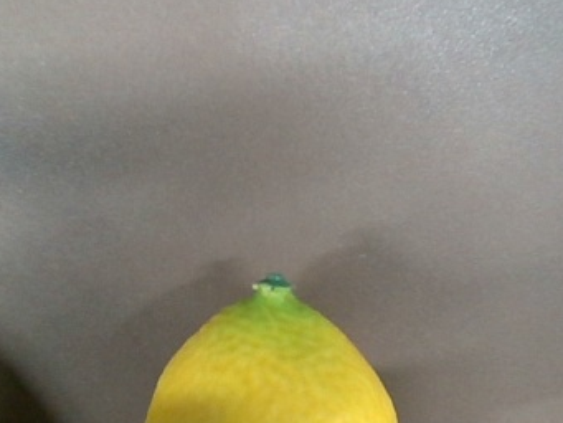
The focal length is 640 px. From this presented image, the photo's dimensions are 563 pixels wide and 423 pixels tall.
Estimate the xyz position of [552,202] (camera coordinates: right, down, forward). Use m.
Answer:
(0.076, -0.003, 0.176)

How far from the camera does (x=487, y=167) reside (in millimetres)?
175

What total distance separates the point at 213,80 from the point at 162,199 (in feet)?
0.118

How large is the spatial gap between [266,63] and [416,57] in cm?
4.0

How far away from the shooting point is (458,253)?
0.592 ft

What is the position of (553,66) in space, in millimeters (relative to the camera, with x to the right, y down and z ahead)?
(73, -39, 169)

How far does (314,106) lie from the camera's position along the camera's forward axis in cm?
17.4

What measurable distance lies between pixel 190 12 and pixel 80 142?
0.047 metres

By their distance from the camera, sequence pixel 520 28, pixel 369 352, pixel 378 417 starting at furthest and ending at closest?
pixel 369 352
pixel 520 28
pixel 378 417

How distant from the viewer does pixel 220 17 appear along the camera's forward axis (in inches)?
6.69

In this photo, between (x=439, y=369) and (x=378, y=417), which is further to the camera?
(x=439, y=369)

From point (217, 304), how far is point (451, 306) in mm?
68

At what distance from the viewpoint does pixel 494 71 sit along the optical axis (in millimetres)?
170

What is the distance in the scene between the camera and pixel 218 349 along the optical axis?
13.8 cm

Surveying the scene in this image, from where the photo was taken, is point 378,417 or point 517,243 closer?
point 378,417

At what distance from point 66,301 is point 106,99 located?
60 mm

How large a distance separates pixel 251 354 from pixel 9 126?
0.320 feet

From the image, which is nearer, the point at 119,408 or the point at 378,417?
the point at 378,417

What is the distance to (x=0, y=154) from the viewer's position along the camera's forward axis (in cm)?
18.0

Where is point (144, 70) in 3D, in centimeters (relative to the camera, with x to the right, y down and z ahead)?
(-3.7, -3.8, 17.4)

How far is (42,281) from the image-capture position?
0.188 m

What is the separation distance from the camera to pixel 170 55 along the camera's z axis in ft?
0.566

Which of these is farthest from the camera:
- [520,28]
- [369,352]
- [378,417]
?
[369,352]
